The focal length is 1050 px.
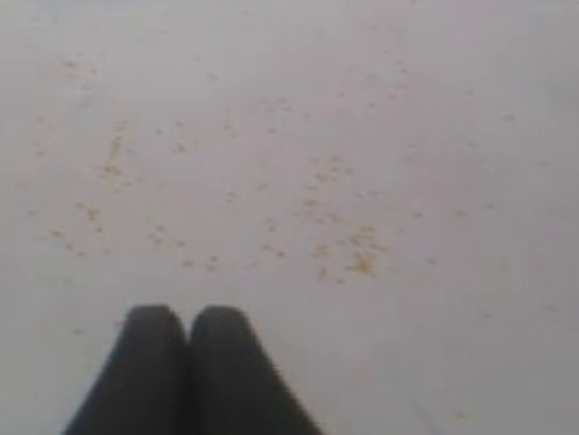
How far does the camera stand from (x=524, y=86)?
1.244 feet

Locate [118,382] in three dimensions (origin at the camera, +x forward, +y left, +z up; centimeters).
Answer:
(9.9, 1.6, -1.5)

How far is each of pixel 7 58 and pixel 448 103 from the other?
17.5 cm

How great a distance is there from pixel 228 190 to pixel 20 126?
8.9 cm

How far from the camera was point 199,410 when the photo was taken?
9.5cm

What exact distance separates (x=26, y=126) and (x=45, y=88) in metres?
0.023

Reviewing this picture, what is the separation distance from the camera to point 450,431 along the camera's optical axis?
28.5cm

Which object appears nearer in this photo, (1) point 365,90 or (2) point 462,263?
(2) point 462,263

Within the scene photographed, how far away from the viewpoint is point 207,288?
0.322 meters

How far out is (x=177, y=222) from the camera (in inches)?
13.46

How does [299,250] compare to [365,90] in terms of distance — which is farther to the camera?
[365,90]

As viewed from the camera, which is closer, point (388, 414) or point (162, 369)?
point (162, 369)

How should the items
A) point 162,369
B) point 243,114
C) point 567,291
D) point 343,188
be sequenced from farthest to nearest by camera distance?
point 243,114, point 343,188, point 567,291, point 162,369

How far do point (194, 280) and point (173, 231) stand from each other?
2.3cm

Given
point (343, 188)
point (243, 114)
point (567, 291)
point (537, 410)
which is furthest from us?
point (243, 114)

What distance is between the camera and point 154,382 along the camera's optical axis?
0.098 metres

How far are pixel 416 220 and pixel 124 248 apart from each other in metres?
0.092

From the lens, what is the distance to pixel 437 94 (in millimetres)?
378

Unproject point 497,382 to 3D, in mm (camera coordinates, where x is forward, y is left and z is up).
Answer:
(295, -54, -43)

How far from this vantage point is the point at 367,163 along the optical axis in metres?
0.356

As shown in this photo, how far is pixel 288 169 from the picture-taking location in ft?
1.168

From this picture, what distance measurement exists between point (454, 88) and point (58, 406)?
17.9cm

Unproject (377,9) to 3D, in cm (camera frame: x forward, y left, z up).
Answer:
(41.7, -3.5, 8.2)
